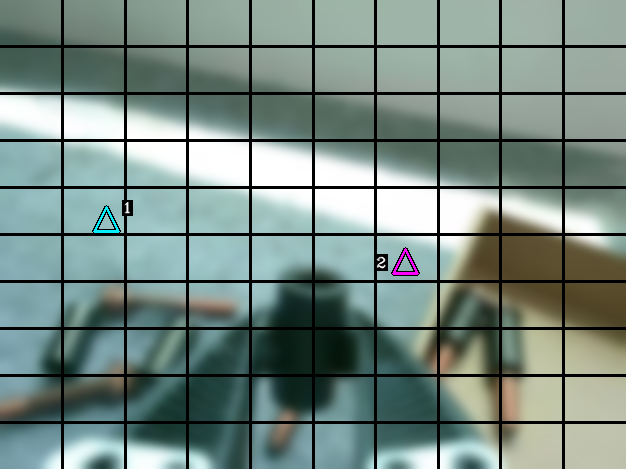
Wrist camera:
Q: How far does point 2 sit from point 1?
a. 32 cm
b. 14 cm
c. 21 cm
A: c. 21 cm
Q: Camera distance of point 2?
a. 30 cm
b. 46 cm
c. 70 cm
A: a. 30 cm
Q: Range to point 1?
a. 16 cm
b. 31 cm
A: b. 31 cm
